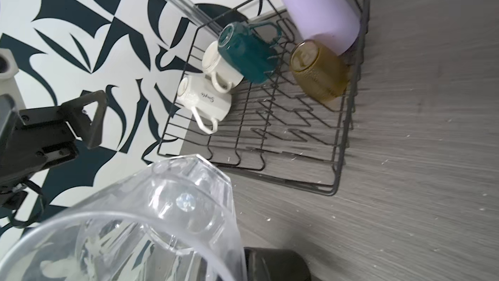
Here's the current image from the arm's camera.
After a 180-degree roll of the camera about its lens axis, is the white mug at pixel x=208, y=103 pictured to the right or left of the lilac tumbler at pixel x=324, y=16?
right
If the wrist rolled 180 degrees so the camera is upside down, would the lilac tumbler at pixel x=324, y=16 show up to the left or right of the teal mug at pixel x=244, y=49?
left
